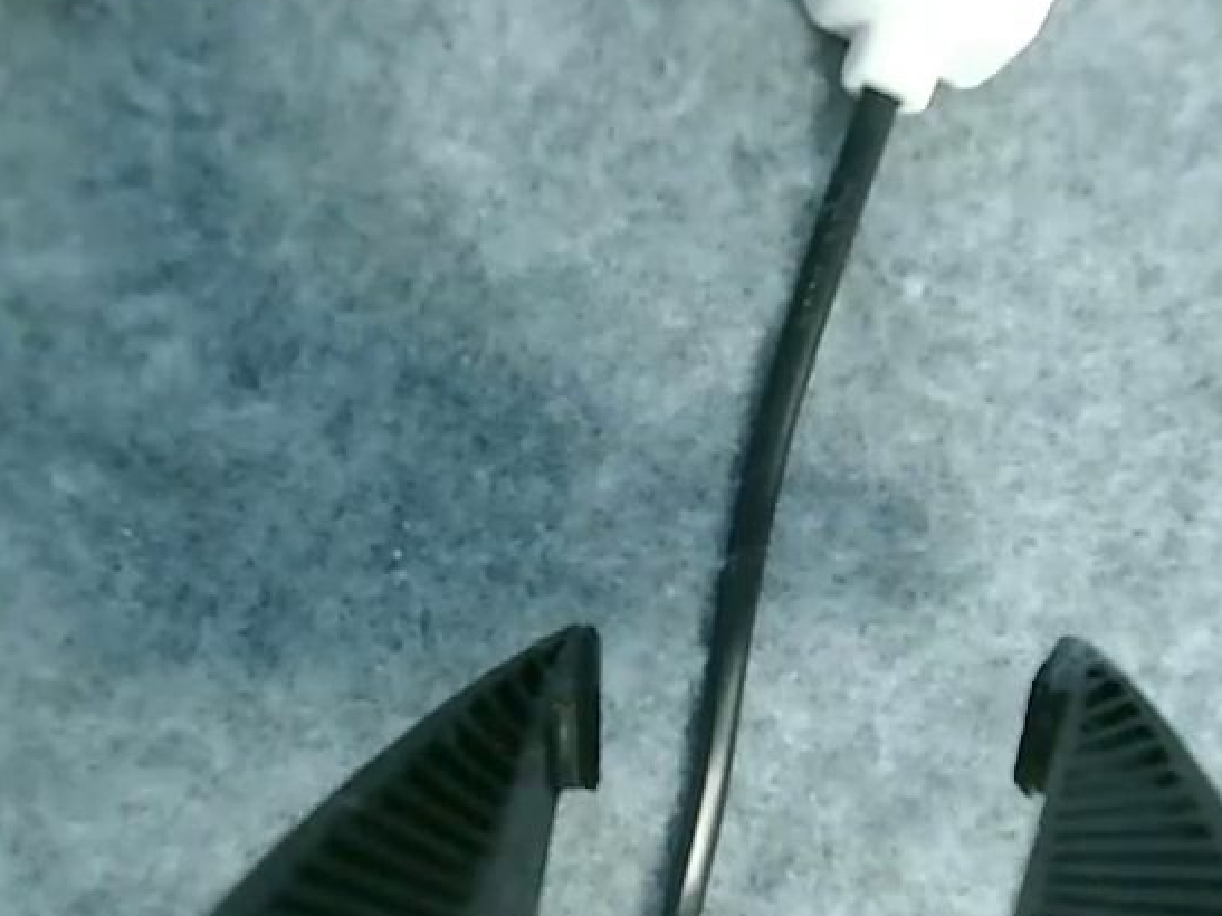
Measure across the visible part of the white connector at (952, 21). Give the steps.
Physical size ≈ 2.8 cm
Edges: (814, 21), (1042, 21)
Size in the image = 1042 − 814 = 228 px
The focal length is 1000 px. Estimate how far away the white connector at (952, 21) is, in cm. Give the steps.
Depth = focal length × physical size / size in the image = 1000 × 2.8 / 228 = 12.3 cm
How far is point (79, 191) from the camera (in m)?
0.126
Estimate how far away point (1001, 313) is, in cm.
13.9
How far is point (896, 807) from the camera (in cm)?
13.9
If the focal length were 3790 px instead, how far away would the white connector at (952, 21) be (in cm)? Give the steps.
Depth = focal length × physical size / size in the image = 3790 × 2.8 / 228 = 46.5 cm
